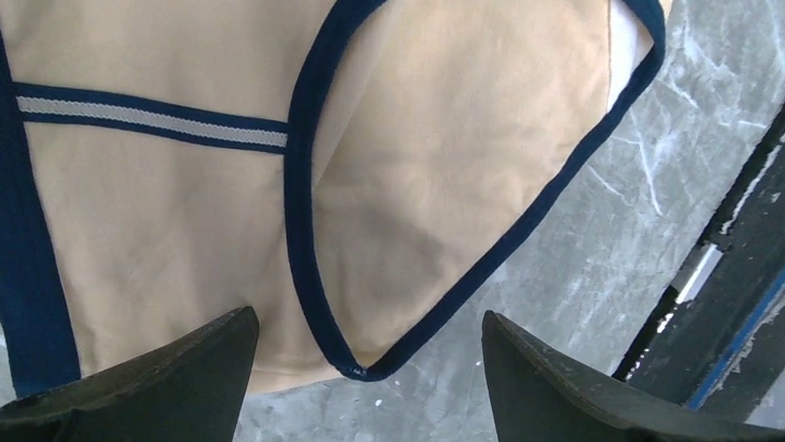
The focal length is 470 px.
Prompt: distance left right from fingers to the fabric at (x=304, y=158)?
Response: 0.7 in to the left

Prompt: If we only count the gripper's forward direction, how far is the fabric at (x=304, y=158) from the fingertips?
a. 1.0 in b. 4.7 in c. 2.2 in d. 0.5 in
Response: a. 1.0 in

